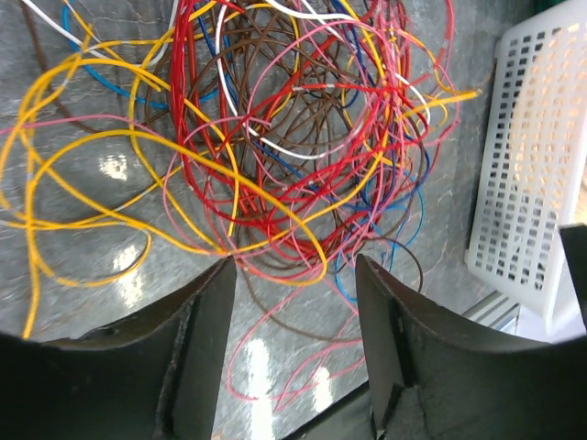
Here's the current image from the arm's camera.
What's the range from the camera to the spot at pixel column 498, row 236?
39.2 centimetres
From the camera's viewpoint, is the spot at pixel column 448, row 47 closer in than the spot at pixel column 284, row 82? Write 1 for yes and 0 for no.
0
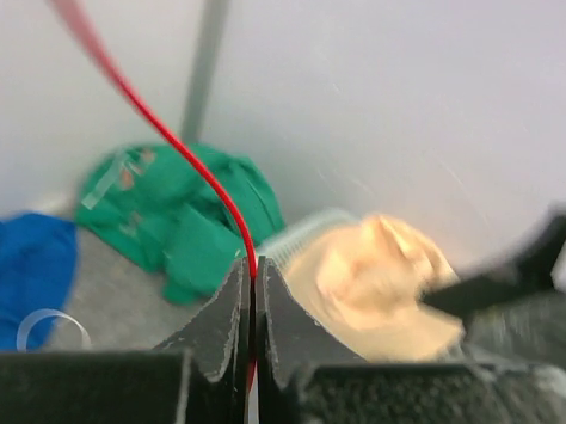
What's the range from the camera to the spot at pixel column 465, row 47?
62.9 centimetres
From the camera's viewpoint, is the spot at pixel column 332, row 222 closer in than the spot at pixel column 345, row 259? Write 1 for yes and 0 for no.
0
